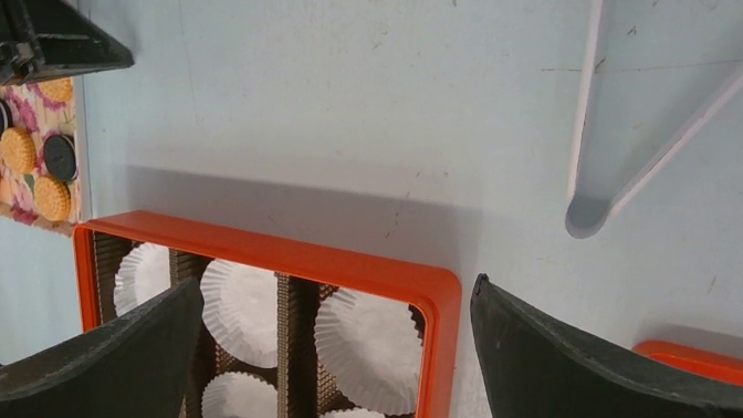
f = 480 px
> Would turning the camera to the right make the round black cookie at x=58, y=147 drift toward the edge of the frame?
yes
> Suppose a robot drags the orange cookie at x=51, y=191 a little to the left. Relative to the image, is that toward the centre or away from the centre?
away from the centre
